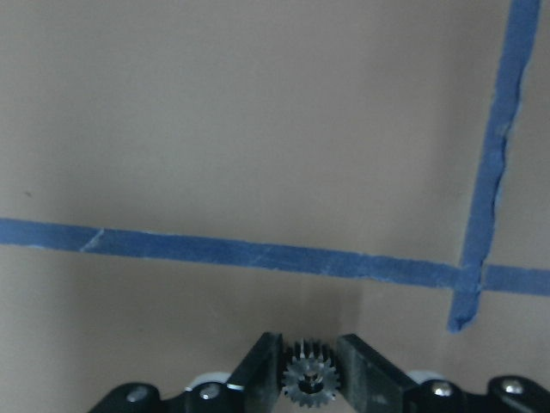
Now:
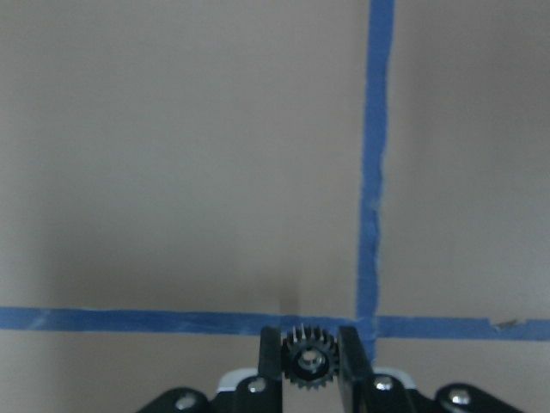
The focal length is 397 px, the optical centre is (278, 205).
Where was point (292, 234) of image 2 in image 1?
[396, 158]
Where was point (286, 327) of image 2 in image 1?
[375, 269]
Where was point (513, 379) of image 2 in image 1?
out of view
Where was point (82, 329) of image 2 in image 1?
[141, 254]
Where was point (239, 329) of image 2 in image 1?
[320, 269]
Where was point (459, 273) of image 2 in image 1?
out of view
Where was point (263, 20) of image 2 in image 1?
out of view
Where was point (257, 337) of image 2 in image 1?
[340, 279]
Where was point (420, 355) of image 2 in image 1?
[532, 315]
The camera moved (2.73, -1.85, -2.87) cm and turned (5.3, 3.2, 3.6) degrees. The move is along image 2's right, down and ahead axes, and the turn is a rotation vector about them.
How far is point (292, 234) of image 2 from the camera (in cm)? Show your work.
In image 1: (396, 158)
Lens distortion: small
Without the rotation = (396, 158) rotated by (-5.3, -3.2, -3.6) degrees = (370, 189)
Shift in x = 370 - 292 = 78 px
Pixels from centre = 370 - 278 = 92 px
Depth = (focal length · move right - pixels from centre · move ahead) / shift = (397 · 2.73 - 92 · (-2.87)) / 78 = (1083.81 - (-264.04)) / 78 = 1347.85 / 78 = 17.3 cm
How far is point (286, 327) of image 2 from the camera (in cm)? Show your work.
In image 1: (375, 269)
Lens distortion: small
Without the rotation = (375, 269) rotated by (-5.3, -3.2, -3.6) degrees = (358, 301)
Shift in x = 358 - 286 = 72 px
Pixels from centre = 358 - 278 = 80 px
Depth = (focal length · move right - pixels from centre · move ahead) / shift = (397 · 2.73 - 80 · (-2.87)) / 72 = (1083.81 - (-229.6)) / 72 = 1313.41 / 72 = 18.2 cm
